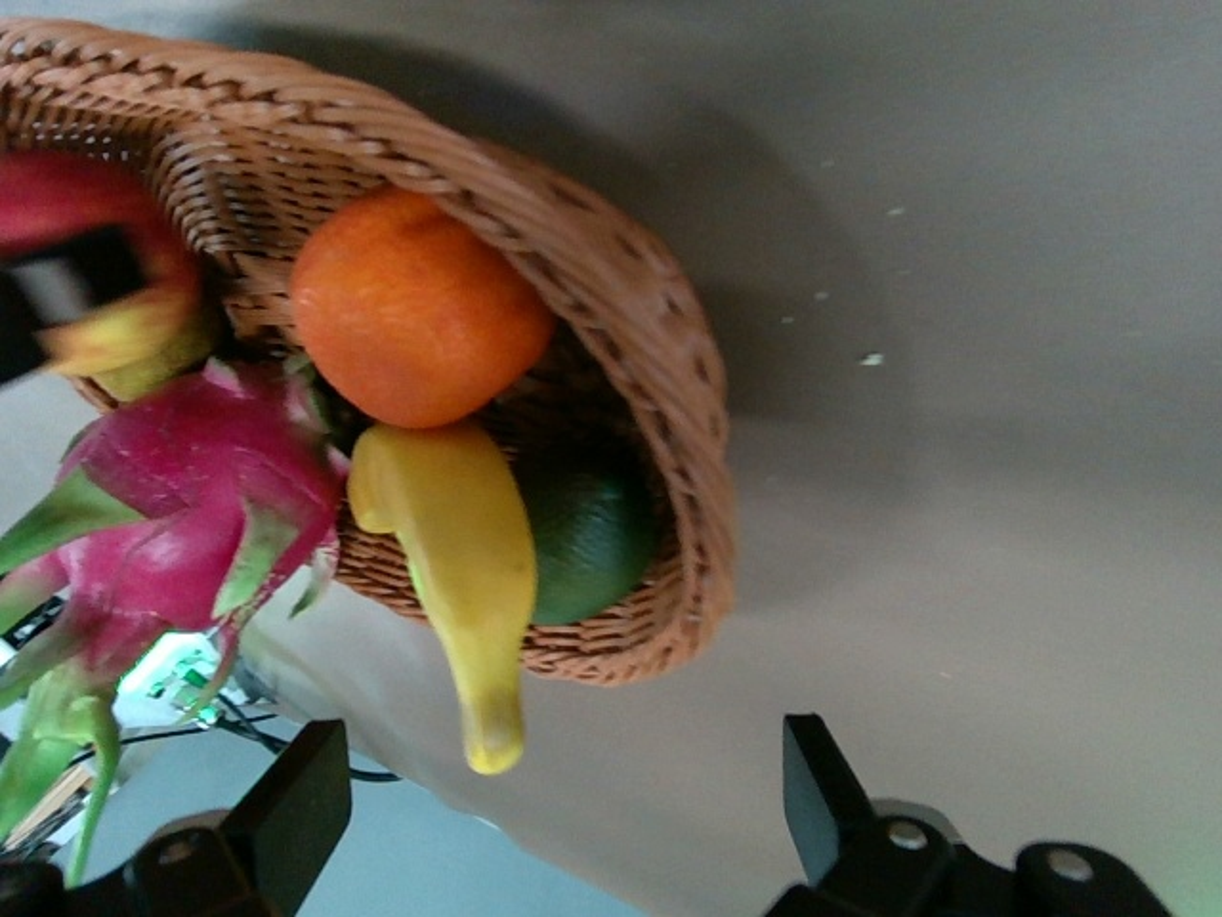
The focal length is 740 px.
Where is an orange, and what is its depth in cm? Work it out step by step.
Pixel: (417, 319)
Edges: (322, 225), (492, 396)
Apparent size = √((492 - 322)² + (396 - 225)²) = 241 px
True size ≈ 6.3 cm
Distance from the camera = focal length × true size / apparent size = 740 × 6.3 / 241 = 19.3 cm
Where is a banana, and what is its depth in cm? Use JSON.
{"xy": [434, 488], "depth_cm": 21.6}
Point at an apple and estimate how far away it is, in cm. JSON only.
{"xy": [58, 195], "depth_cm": 25.0}
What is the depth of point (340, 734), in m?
0.147
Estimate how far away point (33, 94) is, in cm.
23.9
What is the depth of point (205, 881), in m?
0.096
